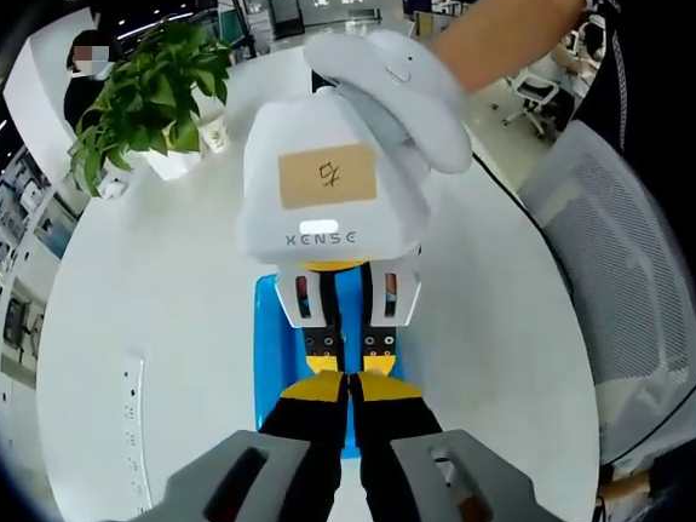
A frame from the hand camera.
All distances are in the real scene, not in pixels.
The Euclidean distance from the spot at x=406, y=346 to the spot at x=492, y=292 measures 11.8 cm.
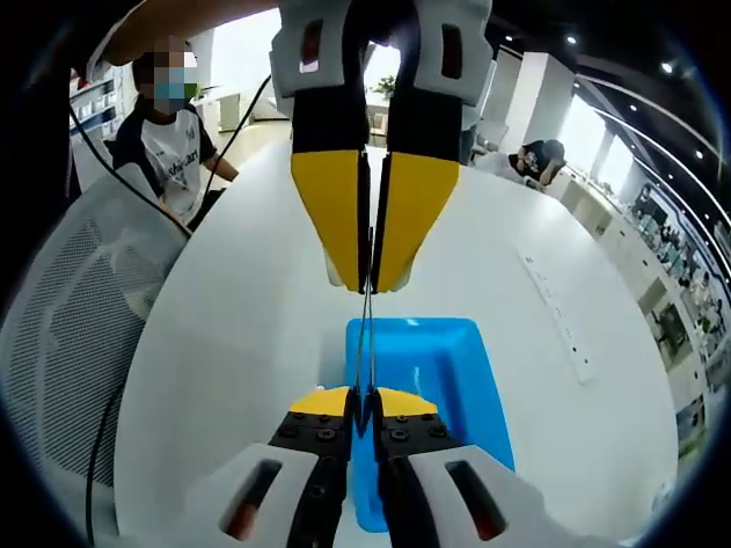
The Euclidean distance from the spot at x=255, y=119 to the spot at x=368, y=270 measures 499.9 cm.
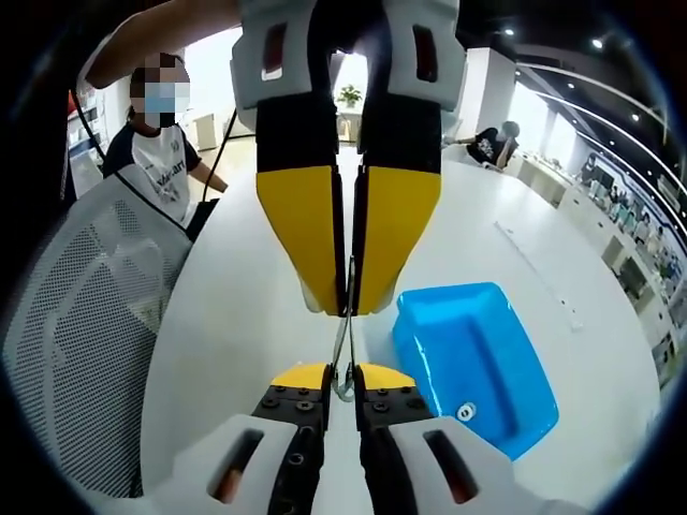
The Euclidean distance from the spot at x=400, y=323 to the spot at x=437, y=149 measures 15.5 cm.
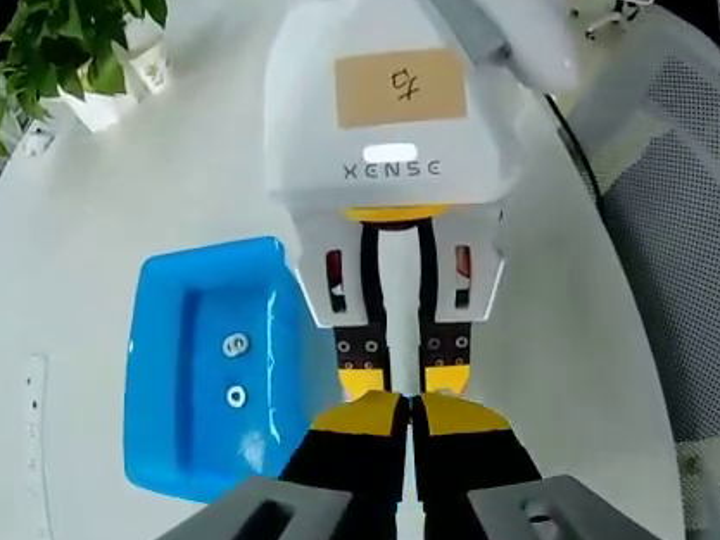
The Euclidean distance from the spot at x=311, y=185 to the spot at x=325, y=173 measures 0.4 cm.
